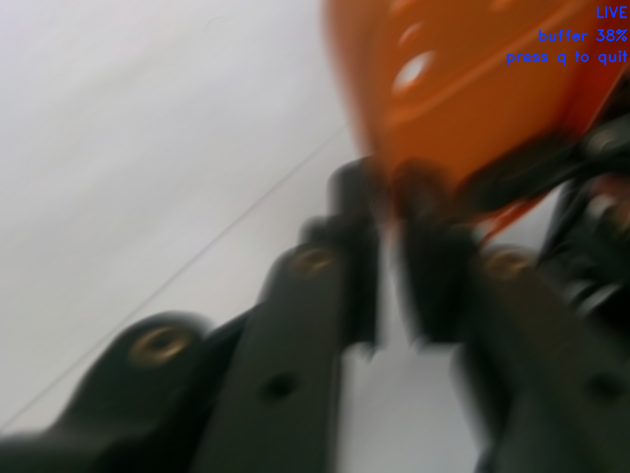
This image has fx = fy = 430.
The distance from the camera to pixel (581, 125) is 140 mm.
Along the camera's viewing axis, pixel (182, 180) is 254 mm out.
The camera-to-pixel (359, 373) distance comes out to 242 mm.
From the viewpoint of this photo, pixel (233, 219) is 256 mm away.
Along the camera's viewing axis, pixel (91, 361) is 196 mm out.
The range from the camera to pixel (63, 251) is 212 mm.
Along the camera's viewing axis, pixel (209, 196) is 257 mm out.
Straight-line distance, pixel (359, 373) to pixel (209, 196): 134 mm.
